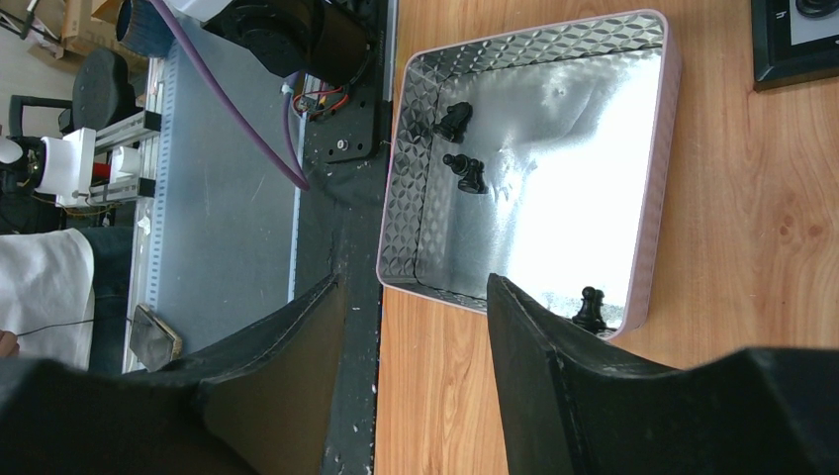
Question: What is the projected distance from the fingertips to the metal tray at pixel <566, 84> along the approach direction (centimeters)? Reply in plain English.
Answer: 17.7 cm more.

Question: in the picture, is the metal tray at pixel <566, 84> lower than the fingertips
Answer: No.

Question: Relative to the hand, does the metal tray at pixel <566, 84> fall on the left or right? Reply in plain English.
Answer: Hmm, right.

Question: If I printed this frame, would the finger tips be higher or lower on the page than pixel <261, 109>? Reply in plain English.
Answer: The finger tips are lower in the frame.

